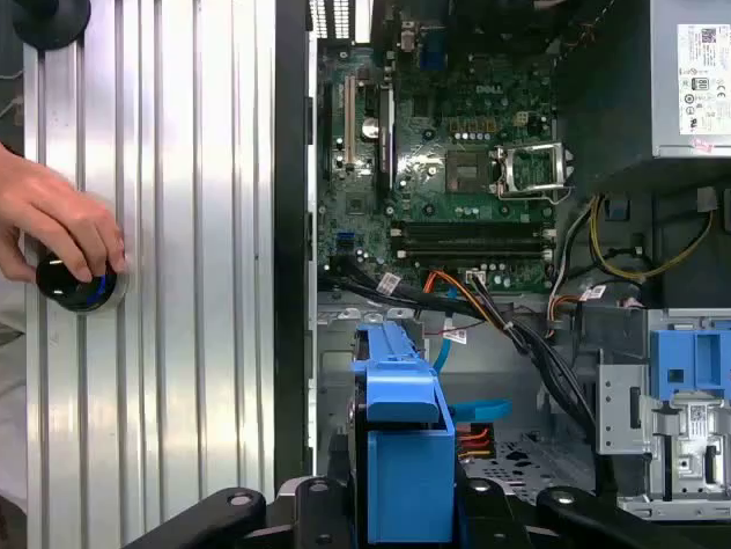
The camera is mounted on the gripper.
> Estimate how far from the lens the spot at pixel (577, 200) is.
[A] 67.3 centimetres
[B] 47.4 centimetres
[B]
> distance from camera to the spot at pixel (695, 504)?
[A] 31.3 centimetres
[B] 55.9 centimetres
[A]
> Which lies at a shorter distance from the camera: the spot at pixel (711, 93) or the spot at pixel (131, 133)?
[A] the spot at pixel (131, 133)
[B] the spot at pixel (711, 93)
[B]
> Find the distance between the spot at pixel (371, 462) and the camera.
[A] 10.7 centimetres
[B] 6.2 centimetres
[A]
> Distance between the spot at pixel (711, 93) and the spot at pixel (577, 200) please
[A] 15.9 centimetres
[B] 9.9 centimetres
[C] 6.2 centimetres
[A]
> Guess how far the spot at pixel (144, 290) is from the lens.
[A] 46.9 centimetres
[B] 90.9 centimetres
[A]
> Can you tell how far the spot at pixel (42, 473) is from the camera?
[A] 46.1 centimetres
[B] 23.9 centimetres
[A]
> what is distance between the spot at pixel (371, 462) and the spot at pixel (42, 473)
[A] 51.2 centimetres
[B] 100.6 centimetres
[A]
